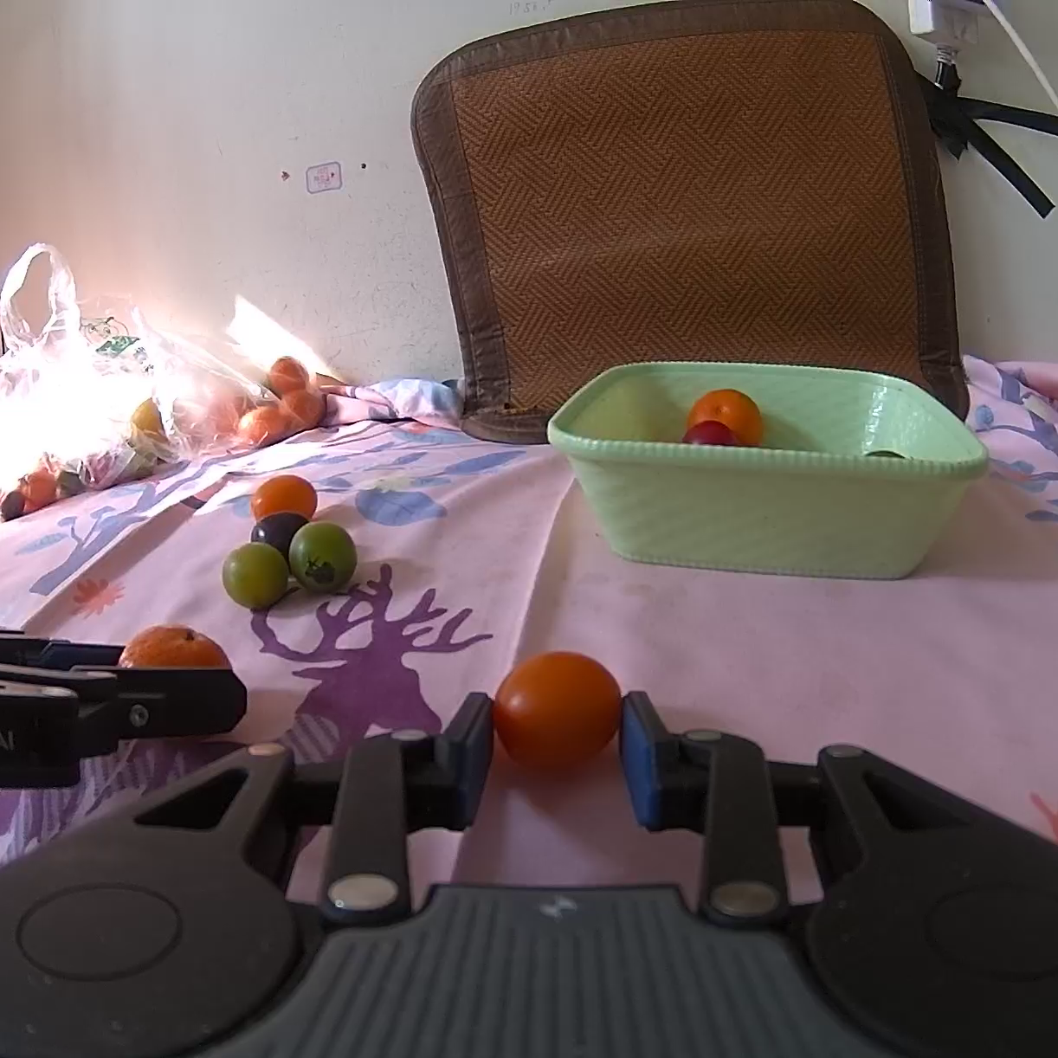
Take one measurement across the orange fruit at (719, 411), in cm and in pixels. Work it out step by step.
True span ≈ 3.9 cm
Edges: (693, 404), (763, 424)
Span in pixels = √((763 - 693)² + (424 - 404)²) = 73 px
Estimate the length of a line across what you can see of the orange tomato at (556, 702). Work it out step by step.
True span ≈ 2.7 cm
Edges: (556, 652), (556, 768)
Span in pixels = 768 - 652 = 116 px
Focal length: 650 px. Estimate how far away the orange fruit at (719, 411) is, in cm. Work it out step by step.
Depth = focal length × true span / span in pixels = 650 × 3.9 / 73 = 34.7 cm
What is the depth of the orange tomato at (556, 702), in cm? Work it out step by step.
Depth = focal length × true span / span in pixels = 650 × 2.7 / 116 = 15.1 cm
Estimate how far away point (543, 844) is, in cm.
14.2
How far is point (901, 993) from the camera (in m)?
0.04
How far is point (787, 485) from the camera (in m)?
0.21
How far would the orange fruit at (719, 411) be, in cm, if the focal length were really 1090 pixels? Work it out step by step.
Depth = focal length × true span / span in pixels = 1090 × 3.9 / 73 = 58.2 cm
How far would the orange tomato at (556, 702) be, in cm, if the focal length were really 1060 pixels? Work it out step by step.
Depth = focal length × true span / span in pixels = 1060 × 2.7 / 116 = 24.7 cm
